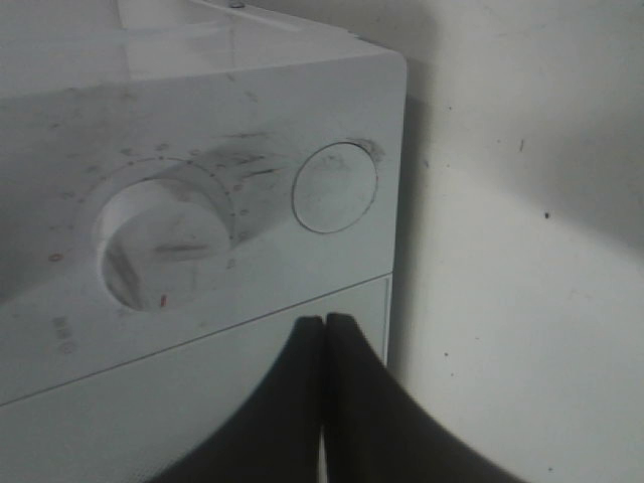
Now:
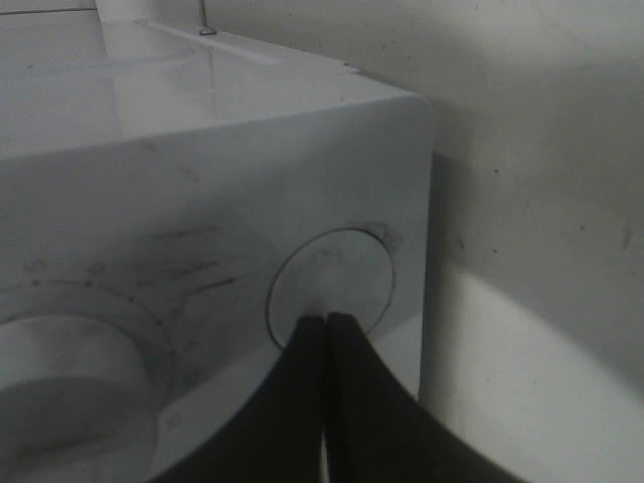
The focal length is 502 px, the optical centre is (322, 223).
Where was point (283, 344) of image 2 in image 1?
[302, 221]
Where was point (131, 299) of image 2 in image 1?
[212, 175]
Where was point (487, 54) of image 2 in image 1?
[445, 26]
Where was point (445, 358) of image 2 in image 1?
[414, 253]
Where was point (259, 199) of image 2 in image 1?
[291, 117]
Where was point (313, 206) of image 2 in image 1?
[325, 125]
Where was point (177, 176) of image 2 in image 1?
[243, 97]
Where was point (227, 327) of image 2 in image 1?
[267, 202]
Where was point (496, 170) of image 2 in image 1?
[450, 108]
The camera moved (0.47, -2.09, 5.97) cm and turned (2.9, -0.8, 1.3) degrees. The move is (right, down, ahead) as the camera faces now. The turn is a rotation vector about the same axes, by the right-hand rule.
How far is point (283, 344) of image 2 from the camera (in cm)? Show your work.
In image 1: (302, 221)
Lens distortion: small
With the camera's turn undone = (302, 221) rotated by (-2.9, 0.8, -1.3) degrees = (309, 247)
Shift in y = 247 - 344 = -97 px
Pixels from centre = 247 - 223 = 24 px
Depth = (focal length × move down - pixels from centre × move ahead) / shift = (502 × (-2.09) - 24 × 5.97) / (-97) = (-1049.18 - 143.28) / (-97) = -1192.46 / (-97) = 12.3 cm
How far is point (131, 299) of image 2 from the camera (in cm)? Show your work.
In image 1: (212, 175)
Lens distortion: small
With the camera's turn undone = (212, 175) rotated by (-2.9, 0.8, -1.3) degrees = (219, 203)
Shift in y = 203 - 299 = -96 px
Pixels from centre = 203 - 223 = -20 px
Depth = (focal length × move down - pixels from centre × move ahead) / shift = (502 × (-2.09) - (-20) × 5.97) / (-96) = (-1049.18 - (-119.4)) / (-96) = -929.78 / (-96) = 9.7 cm
